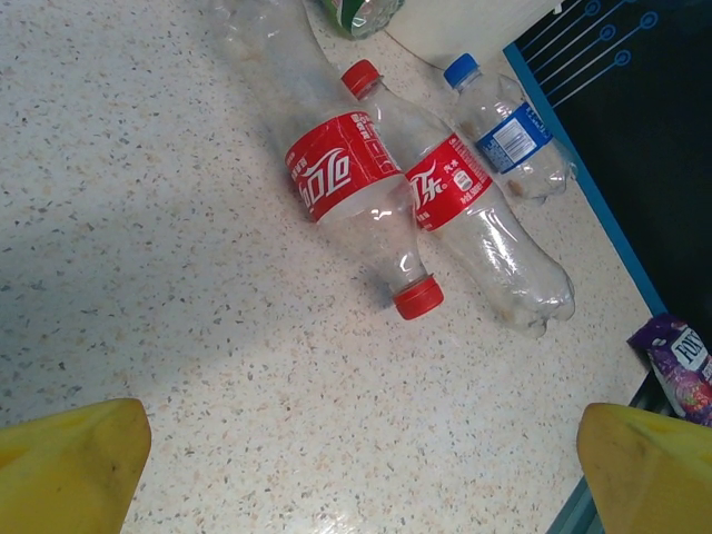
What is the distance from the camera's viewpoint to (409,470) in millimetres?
261

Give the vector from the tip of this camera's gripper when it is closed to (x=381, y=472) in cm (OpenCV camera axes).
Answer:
(1.3, 8.5, 15.7)

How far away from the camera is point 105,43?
0.254 m

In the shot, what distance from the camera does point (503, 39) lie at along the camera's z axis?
0.424 meters

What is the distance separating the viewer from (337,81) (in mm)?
285

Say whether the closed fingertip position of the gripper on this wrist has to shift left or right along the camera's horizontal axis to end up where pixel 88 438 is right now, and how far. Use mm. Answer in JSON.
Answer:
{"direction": "left", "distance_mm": 48}

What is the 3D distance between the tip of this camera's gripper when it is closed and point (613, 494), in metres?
0.050

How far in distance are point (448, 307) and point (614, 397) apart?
214 mm

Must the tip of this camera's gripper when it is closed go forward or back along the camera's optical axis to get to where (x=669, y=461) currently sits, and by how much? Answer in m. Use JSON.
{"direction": "back", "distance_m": 0.026}

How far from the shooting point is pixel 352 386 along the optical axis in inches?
10.28

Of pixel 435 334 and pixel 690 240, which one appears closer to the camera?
pixel 435 334

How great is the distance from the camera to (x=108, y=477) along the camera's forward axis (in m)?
0.080

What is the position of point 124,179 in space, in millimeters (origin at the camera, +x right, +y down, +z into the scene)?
(-125, -47, 231)

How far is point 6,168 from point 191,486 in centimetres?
17.3

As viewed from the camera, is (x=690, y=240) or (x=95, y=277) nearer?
(x=95, y=277)

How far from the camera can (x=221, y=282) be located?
24.0 cm

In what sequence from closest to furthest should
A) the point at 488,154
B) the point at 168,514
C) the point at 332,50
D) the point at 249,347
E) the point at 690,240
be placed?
the point at 168,514 < the point at 249,347 < the point at 332,50 < the point at 488,154 < the point at 690,240

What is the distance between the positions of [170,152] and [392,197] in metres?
0.132

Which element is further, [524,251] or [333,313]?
[524,251]

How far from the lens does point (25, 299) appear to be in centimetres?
18.8

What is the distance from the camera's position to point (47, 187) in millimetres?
209

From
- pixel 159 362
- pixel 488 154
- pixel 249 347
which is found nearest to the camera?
pixel 159 362

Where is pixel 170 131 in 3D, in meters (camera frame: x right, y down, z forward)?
(-0.110, -0.080, 0.256)

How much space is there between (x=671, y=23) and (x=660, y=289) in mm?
317

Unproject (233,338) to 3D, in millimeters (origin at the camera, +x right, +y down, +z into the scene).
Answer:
(-66, 39, 232)

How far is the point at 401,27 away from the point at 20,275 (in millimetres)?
370

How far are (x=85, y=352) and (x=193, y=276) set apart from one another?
0.062 metres
